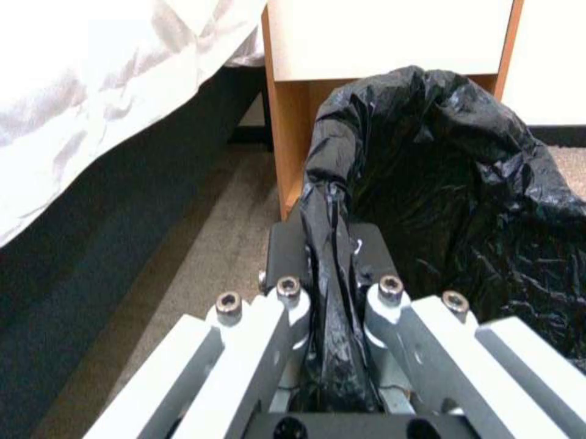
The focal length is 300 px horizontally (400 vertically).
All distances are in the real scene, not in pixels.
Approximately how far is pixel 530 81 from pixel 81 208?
1.027 m

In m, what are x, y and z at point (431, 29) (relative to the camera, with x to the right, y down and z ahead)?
(0.217, -0.219, 0.456)

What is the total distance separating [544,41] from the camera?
2.455 ft

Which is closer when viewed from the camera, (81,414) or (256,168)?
(81,414)

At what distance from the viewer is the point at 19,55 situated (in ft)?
0.598

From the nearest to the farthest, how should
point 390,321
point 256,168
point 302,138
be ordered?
point 390,321 < point 302,138 < point 256,168

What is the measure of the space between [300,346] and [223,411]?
0.037 metres

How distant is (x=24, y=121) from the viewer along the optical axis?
19.1cm

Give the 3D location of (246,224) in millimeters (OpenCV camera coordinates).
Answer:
(-114, 13, 761)

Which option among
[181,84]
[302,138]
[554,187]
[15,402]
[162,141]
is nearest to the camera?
[554,187]

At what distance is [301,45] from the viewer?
0.514 meters

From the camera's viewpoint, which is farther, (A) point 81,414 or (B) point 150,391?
(A) point 81,414

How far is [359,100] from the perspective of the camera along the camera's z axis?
0.156m

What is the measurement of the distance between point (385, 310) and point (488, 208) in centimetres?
14.4

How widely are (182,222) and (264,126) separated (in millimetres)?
399

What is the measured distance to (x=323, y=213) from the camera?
0.115 meters

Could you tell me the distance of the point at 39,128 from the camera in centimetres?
20.3

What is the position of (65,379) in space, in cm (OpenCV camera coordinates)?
(-22.2, 11.9, 28.7)

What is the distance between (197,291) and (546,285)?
57.4cm

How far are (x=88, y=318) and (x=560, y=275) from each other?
404 millimetres

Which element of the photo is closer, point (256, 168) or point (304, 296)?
point (304, 296)

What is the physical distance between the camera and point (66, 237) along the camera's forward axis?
0.901 ft

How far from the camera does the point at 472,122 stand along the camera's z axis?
173 mm
